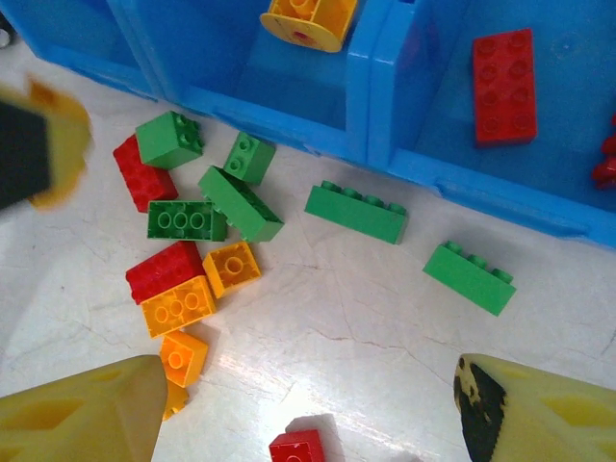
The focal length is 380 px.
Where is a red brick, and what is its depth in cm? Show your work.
Position in the image: (502, 85)
Endpoints: (502, 33), (506, 141)
Size in the image = sqrt((506 - 502)^2 + (141 - 33)^2) = 108 px
Real size ≈ 6.6 cm
Distance = focal length * real size / size in the image = 380 * 6.6 / 108 = 23.2 cm
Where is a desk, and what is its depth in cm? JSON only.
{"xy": [337, 318], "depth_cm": 27.5}
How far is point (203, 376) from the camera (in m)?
0.313
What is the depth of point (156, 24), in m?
0.224
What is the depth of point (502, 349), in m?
0.236
